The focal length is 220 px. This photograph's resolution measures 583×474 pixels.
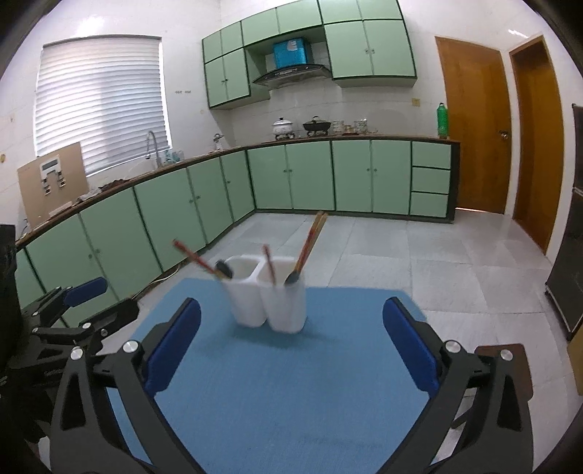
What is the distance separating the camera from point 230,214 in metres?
2.133

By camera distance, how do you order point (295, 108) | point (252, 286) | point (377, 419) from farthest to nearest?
point (295, 108) → point (252, 286) → point (377, 419)

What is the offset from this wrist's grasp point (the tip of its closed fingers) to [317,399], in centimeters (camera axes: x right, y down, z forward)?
(3.5, 19.6, 13.2)

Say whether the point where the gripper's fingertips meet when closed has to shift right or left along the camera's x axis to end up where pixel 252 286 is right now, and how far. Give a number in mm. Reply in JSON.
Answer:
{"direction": "left", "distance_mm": 65}

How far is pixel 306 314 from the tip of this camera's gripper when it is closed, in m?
0.319

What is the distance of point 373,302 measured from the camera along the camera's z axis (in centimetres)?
43.0

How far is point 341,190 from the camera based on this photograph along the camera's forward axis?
2058 millimetres

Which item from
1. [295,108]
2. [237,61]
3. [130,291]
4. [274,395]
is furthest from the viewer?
[295,108]

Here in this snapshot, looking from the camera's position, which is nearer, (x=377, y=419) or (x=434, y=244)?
(x=377, y=419)

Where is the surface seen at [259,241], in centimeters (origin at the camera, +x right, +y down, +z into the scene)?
(-28.0, 2.7, 188.4)

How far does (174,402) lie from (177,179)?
157.7cm

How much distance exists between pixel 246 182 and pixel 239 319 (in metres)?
2.106

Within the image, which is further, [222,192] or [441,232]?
[222,192]

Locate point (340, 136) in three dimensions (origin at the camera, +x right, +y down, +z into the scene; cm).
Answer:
(43.1, -91.0, 182.2)

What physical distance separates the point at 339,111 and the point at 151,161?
201.9cm

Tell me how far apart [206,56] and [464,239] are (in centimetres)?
338.6

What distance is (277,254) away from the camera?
1.662 meters

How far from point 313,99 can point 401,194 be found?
143.9cm

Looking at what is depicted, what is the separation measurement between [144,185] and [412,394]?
1.671 meters

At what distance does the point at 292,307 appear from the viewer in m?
0.356

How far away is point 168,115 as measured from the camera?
70.98 inches

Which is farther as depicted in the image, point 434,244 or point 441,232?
point 441,232

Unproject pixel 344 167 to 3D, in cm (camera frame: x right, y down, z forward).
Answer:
(47.5, -65.5, 193.9)

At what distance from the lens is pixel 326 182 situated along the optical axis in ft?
6.829

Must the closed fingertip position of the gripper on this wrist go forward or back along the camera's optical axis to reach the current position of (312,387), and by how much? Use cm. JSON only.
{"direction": "forward", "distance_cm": 15.3}

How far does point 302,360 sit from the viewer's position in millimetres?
329

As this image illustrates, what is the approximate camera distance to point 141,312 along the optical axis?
1.159 m
